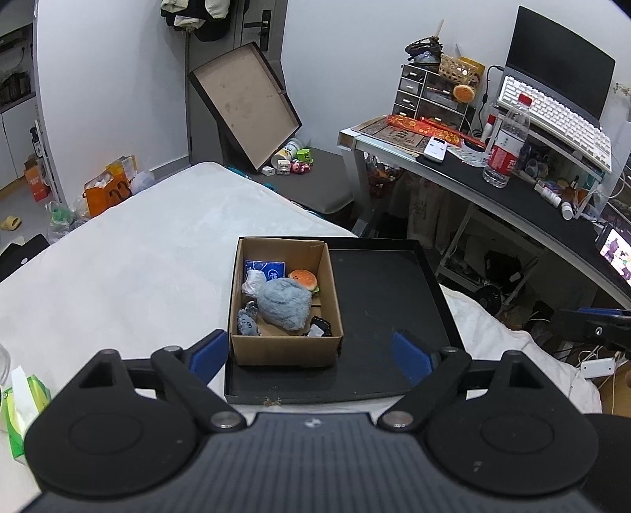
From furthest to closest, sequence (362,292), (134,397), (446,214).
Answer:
1. (446,214)
2. (362,292)
3. (134,397)

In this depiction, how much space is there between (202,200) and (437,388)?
767mm

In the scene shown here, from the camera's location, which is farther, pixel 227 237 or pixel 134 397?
pixel 227 237

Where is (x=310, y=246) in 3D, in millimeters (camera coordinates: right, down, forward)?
(-2, -29, 514)

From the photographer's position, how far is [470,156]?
2.048 ft

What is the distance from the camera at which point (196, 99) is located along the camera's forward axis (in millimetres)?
1461

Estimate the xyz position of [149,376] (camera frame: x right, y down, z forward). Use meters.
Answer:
(-0.054, 0.038, 0.082)

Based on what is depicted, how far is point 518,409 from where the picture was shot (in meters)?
0.053

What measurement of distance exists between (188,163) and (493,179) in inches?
71.39

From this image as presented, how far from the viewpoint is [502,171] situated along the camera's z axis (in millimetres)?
495

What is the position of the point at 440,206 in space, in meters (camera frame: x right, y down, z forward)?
(0.397, -0.174, 0.837)

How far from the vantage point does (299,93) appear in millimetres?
1073

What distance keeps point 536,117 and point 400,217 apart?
689 mm

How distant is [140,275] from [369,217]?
0.749 m

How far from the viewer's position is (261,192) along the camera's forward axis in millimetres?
774

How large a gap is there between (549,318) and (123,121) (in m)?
2.100

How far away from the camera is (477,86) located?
2.121 feet

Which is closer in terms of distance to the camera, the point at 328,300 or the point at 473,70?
the point at 328,300

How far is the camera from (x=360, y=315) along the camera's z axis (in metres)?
0.526

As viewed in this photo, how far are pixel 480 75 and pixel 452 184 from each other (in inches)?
18.34

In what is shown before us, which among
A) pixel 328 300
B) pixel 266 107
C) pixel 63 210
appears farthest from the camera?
pixel 63 210

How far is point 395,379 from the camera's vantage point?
1.439ft
